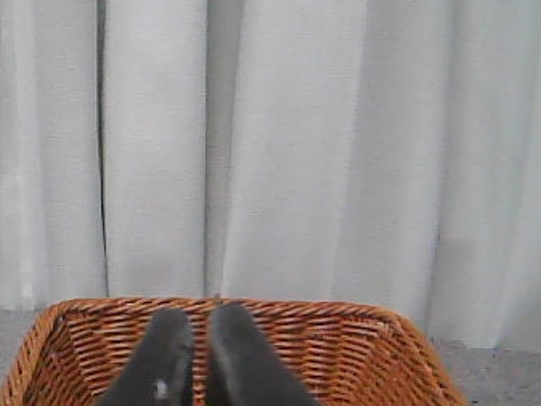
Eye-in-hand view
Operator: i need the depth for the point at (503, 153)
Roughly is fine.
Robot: Roughly 64 cm.
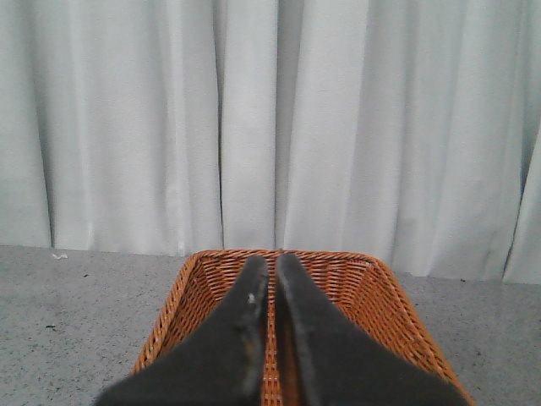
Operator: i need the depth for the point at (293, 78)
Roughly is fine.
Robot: Roughly 61 cm.
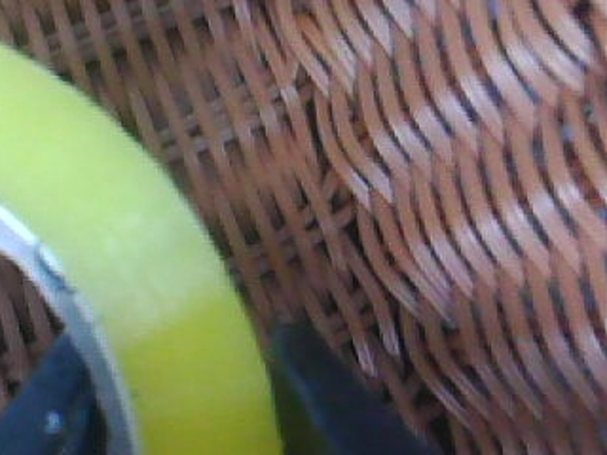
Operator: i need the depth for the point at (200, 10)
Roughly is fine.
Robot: Roughly 17 cm.
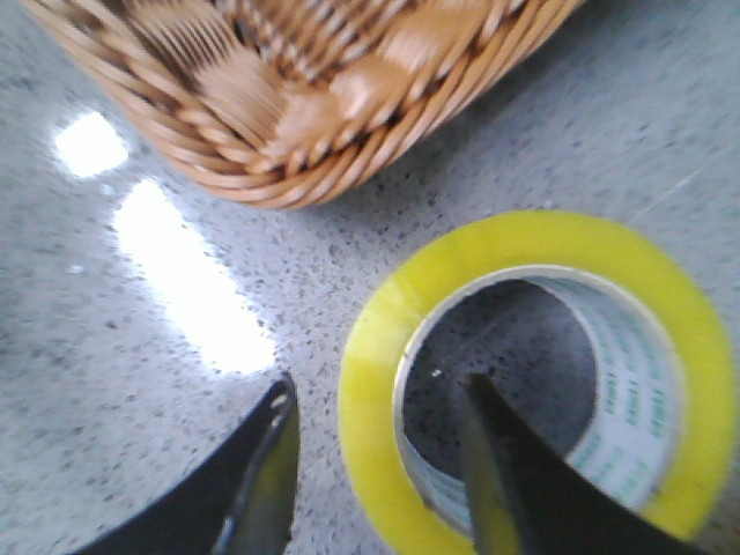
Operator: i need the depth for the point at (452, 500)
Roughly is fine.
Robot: Roughly 17 cm.
